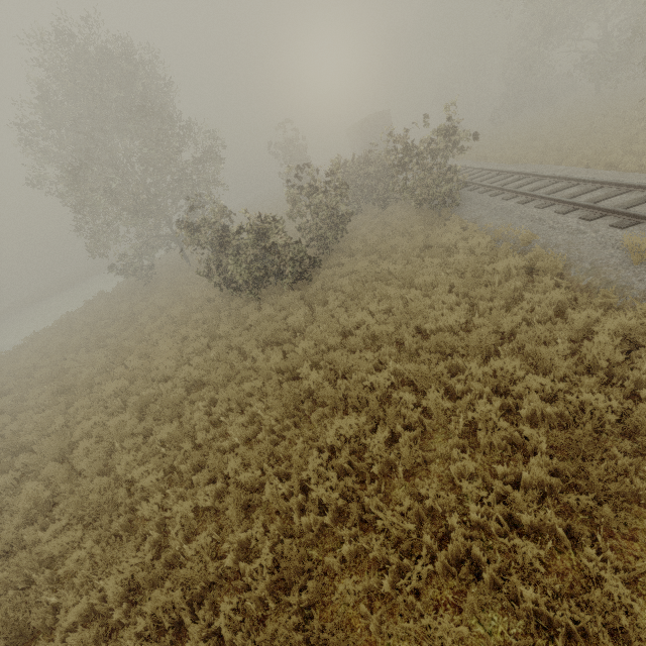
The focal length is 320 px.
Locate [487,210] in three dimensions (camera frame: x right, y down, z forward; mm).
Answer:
(6538, -4486, 12875)

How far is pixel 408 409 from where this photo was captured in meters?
5.90

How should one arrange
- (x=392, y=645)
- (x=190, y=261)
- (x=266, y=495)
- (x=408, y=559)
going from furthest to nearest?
1. (x=190, y=261)
2. (x=266, y=495)
3. (x=408, y=559)
4. (x=392, y=645)

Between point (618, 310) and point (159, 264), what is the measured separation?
3194 cm

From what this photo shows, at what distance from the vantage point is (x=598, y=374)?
5.44 m

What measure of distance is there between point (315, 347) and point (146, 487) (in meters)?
4.92

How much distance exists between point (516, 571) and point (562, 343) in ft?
13.6

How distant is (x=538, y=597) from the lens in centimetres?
340

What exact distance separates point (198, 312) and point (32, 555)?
35.1 ft

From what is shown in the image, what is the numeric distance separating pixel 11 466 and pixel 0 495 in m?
0.71

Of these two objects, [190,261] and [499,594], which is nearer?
[499,594]

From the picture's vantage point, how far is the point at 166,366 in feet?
38.1

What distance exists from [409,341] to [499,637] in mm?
5213

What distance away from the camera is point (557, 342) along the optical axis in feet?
21.4

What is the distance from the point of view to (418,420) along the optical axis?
568 centimetres

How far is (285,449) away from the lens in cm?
664

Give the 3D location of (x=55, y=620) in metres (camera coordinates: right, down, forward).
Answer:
(-4.25, 4.71, 5.12)

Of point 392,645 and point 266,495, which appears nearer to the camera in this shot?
point 392,645

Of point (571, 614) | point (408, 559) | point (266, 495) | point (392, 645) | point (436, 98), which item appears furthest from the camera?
point (436, 98)

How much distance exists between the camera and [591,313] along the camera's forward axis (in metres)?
6.30

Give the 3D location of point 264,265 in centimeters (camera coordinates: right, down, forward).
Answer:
(-246, -242, 1371)

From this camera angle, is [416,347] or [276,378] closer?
[416,347]

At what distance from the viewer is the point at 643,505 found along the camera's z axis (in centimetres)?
395
